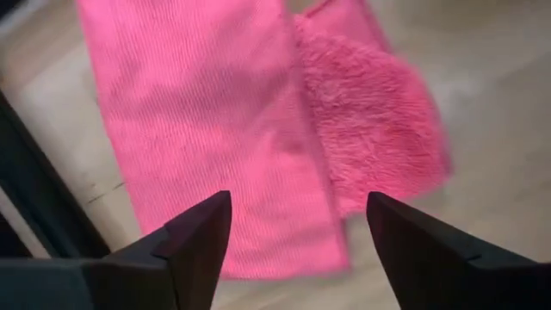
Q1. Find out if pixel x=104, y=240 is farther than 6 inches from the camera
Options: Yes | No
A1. Yes

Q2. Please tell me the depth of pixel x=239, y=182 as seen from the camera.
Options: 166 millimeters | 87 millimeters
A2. 166 millimeters

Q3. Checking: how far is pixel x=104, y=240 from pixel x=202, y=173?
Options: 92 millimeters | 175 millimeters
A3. 92 millimeters

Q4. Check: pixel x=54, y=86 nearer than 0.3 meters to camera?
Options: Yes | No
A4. Yes

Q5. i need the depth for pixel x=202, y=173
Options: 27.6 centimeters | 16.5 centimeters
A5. 16.5 centimeters

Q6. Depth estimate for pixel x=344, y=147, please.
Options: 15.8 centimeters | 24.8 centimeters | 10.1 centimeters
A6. 15.8 centimeters

